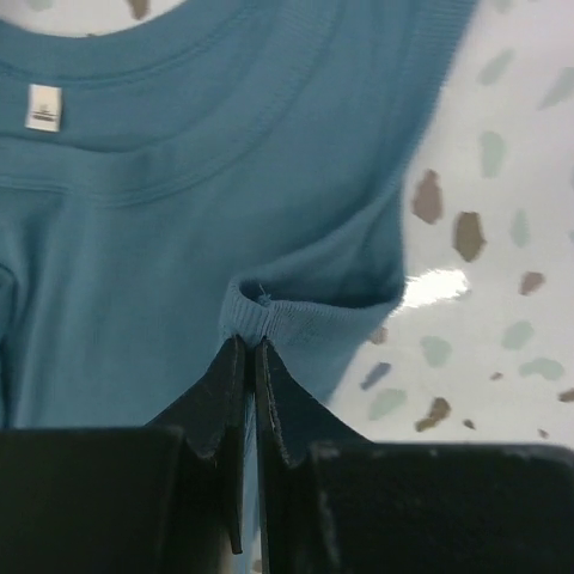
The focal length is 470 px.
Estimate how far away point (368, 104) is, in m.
0.175
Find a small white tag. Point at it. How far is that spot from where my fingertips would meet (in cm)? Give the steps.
Where the fingertips would meet: at (250, 351), depth ≈ 14.9 cm
Small white tag: at (44, 102), depth ≈ 17.6 cm
Ahead = object depth − fingertip depth = 17.6 − 14.9 = 2.7 cm
Right of the fingertips ≈ -7.8 cm
Down from the fingertips ≈ -9.0 cm
Straight-line distance = √(ahead² + right² + down²) = √(2.7² + (-7.8)² + (-9.0)²) = 12.2 cm
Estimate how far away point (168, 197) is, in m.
0.185
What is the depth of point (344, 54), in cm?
17.1
